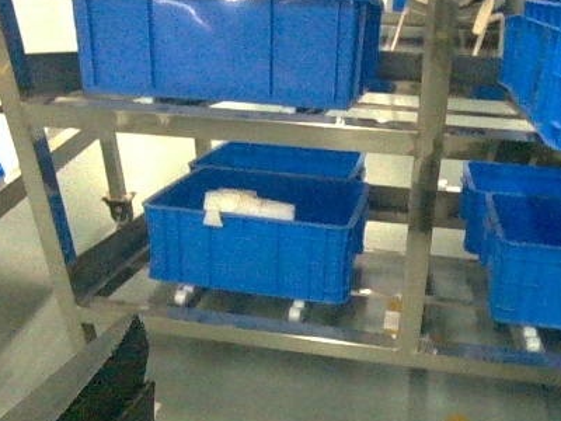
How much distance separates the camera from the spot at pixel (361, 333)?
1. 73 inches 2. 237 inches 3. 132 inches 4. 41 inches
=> 4
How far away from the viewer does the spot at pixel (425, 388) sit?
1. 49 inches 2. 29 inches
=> 1
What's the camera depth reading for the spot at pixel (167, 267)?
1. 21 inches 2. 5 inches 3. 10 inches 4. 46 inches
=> 4
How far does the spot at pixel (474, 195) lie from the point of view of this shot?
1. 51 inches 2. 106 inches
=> 1
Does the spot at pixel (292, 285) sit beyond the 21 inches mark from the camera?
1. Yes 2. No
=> 1
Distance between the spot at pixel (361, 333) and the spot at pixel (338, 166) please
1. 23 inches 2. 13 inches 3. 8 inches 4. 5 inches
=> 1
